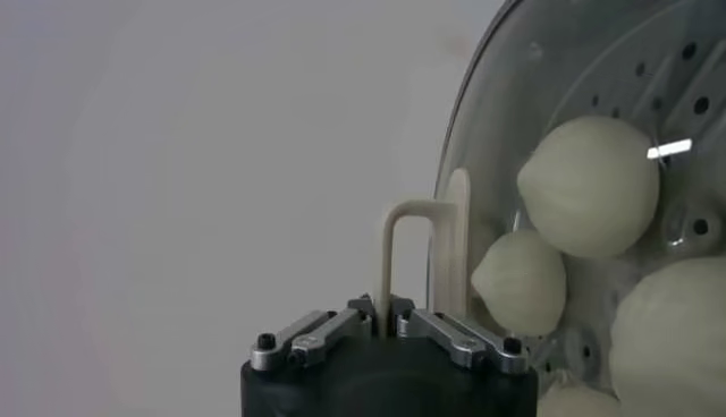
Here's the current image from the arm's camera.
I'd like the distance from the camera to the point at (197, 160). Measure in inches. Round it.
21 in
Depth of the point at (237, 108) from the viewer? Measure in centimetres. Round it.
53 cm
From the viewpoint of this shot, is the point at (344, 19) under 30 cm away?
no
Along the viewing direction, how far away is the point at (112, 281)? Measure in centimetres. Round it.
50 cm
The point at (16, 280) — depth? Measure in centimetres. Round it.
49 cm
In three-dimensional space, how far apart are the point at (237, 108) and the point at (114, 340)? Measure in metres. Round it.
0.35 m
